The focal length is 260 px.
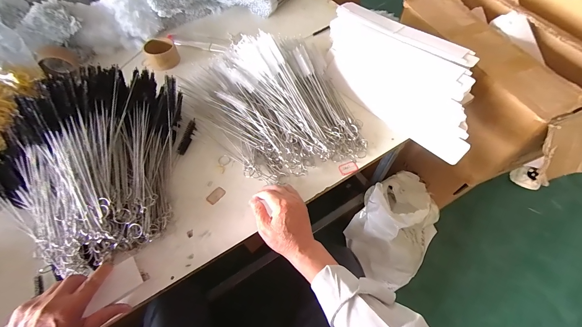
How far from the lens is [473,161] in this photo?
2.255ft

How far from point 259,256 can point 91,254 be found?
595 mm

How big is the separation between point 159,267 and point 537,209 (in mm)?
1485

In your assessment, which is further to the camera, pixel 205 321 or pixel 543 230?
pixel 543 230

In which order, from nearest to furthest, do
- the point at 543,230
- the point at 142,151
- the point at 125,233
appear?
1. the point at 125,233
2. the point at 142,151
3. the point at 543,230

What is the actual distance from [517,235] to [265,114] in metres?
1.238

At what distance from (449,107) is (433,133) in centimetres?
6.2

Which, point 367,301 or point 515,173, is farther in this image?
point 515,173

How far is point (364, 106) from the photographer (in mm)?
616

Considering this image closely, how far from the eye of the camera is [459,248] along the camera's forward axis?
1040mm

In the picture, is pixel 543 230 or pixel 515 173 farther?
pixel 515 173

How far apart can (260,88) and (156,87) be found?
0.218 m

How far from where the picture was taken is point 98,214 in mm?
421

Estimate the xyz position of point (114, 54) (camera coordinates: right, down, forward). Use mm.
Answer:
(-502, -312, 738)

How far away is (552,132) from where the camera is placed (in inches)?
21.21

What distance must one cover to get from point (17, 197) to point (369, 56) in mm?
804

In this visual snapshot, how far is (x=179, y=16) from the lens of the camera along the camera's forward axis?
0.759 metres

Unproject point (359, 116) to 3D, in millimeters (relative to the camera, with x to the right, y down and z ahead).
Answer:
(159, -109, 602)

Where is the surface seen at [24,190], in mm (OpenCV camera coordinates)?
(-506, 50, 490)

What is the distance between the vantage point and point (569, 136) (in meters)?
0.541

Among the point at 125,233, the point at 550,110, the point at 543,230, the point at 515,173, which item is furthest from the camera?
the point at 515,173

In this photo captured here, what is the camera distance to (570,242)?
1.045 metres

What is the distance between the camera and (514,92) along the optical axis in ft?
1.888
